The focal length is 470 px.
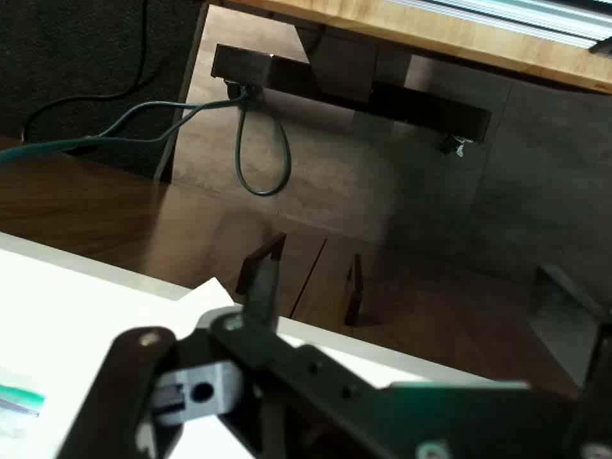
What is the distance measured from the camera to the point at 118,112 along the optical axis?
1205 millimetres

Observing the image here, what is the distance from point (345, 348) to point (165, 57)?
1.057 m

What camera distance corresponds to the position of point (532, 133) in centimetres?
112.5

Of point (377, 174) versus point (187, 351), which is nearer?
point (187, 351)

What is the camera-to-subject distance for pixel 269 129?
1.180 meters

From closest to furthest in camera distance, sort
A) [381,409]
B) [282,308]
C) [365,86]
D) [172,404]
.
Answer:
[381,409], [172,404], [282,308], [365,86]

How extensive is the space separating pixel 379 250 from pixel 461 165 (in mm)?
319

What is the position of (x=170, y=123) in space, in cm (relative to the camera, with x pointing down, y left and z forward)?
(-26.8, 34.4, 119.8)

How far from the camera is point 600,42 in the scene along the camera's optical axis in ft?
1.213

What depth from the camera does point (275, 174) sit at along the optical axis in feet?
3.920

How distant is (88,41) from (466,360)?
1195mm

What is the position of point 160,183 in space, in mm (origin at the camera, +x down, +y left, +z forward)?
(-108, 343, 1115)

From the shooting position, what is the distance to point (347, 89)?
2.763 ft

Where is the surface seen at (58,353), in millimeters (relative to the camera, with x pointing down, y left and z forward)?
(90, 179, 342)

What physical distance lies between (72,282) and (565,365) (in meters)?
0.313

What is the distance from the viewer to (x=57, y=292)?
336 millimetres

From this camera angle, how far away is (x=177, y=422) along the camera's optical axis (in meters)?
0.111

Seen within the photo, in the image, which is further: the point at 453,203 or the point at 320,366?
the point at 453,203

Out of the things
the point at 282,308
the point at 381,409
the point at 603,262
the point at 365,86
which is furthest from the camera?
the point at 603,262

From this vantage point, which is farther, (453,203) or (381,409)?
(453,203)

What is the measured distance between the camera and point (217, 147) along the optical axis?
3.938 feet

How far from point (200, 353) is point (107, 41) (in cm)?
128.0

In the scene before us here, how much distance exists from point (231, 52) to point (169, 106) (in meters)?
0.242
